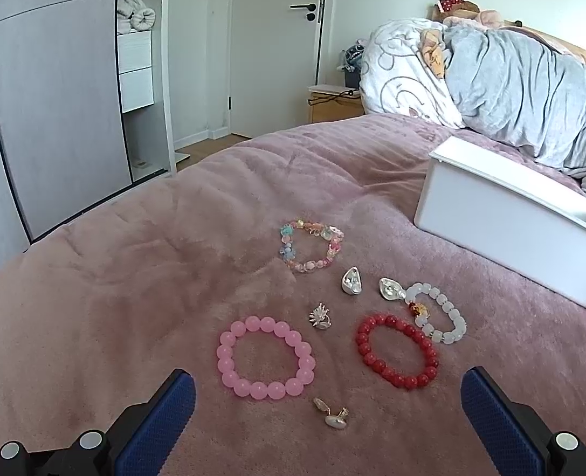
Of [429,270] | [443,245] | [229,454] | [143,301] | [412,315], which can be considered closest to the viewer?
[229,454]

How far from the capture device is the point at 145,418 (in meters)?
0.075

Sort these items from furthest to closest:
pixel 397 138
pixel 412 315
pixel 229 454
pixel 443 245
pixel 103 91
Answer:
pixel 103 91, pixel 397 138, pixel 443 245, pixel 412 315, pixel 229 454

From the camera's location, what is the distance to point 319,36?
1.724m

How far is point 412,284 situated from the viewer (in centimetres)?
30.3

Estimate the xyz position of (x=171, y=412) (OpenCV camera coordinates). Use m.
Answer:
(-0.039, 0.052, 0.088)

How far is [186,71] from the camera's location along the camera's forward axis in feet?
6.806

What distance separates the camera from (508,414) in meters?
0.067

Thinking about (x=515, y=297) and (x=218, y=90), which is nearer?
(x=515, y=297)

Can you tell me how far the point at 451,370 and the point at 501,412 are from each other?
175 millimetres

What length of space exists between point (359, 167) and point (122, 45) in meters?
1.398

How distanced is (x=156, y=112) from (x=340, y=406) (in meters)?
1.699

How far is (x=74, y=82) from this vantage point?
3.465ft

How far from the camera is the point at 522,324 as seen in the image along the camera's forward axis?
0.263m

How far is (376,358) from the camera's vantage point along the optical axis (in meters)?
0.234

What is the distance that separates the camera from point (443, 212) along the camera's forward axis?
362 mm

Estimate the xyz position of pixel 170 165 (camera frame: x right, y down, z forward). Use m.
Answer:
(-0.652, -0.397, 1.658)

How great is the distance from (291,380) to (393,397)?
74mm

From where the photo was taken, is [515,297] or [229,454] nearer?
[229,454]

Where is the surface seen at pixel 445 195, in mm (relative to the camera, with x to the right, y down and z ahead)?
(174, -52, 352)

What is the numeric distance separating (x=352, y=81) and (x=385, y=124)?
103.0 cm

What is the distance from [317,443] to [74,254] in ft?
0.950

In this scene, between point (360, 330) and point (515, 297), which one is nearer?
point (360, 330)
